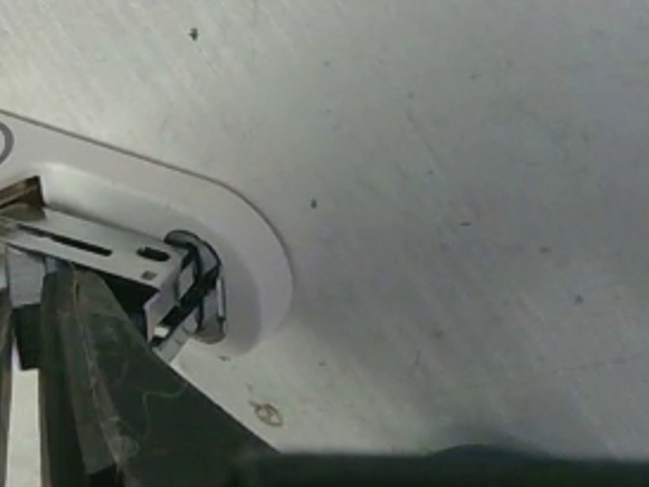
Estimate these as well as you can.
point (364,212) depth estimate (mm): 138
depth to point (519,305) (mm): 135
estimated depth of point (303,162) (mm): 138
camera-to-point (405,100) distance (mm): 126
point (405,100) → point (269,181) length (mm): 25
